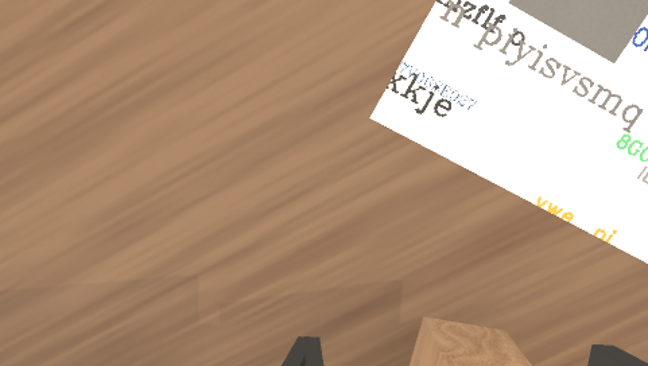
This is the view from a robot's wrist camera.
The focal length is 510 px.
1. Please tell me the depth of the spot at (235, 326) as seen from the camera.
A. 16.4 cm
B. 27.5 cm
A. 16.4 cm
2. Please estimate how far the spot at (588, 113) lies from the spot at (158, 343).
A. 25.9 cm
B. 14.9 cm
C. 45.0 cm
B. 14.9 cm
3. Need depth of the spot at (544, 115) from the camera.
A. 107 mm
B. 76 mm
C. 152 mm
C. 152 mm
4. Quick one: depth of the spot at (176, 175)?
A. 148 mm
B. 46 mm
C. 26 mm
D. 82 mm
A. 148 mm
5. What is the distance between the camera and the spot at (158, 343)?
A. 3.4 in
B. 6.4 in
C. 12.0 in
B. 6.4 in
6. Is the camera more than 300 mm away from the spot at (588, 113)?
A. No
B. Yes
A. No
